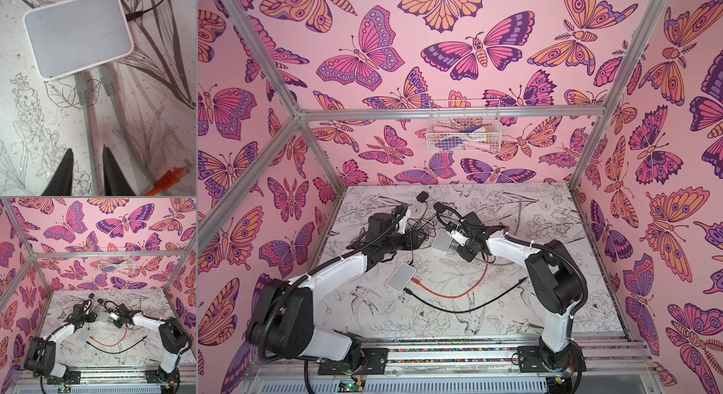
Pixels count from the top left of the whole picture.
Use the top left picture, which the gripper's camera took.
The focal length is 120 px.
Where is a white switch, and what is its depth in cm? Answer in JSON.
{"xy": [77, 33], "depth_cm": 12.4}
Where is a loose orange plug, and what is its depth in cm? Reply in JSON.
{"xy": [172, 176], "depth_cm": 13.2}
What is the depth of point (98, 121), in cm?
14.2
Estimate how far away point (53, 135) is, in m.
0.14
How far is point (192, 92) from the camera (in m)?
0.16
